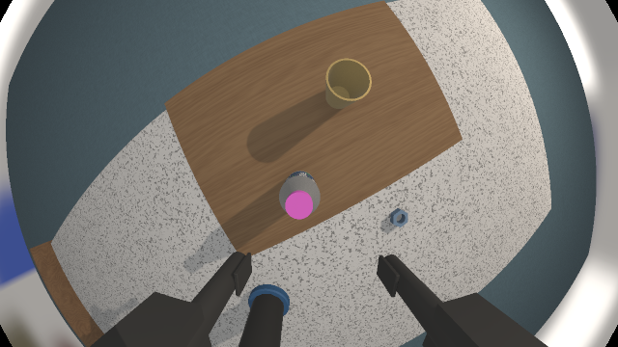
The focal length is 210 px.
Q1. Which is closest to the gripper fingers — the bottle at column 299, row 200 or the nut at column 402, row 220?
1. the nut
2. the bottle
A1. 2

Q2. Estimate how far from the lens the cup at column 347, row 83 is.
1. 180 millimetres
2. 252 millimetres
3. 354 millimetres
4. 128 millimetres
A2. 3

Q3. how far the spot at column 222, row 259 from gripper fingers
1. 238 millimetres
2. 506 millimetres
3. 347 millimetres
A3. 3

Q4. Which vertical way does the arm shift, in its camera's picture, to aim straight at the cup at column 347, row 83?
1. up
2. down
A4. 1

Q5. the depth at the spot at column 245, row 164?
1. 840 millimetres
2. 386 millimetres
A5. 2

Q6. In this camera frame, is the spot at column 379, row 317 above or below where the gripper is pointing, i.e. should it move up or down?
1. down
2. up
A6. 1

